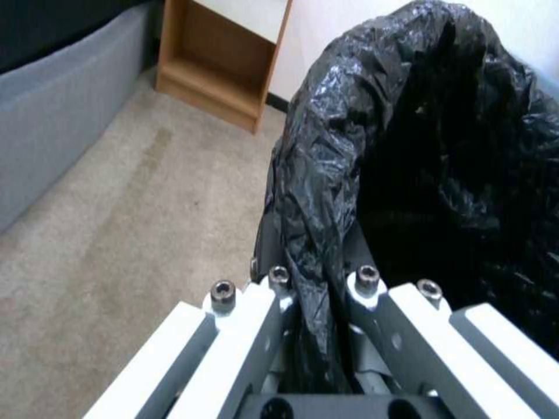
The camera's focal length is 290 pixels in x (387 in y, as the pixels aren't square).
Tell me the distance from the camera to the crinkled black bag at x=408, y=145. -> 183 mm
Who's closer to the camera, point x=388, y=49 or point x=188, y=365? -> point x=188, y=365
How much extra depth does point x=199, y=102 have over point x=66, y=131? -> 480 mm
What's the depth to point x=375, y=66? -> 134 mm
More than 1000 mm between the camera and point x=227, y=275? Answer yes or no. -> no
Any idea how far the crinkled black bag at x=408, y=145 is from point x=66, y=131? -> 683 mm
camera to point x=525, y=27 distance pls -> 1306 mm
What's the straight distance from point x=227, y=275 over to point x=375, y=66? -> 550 mm
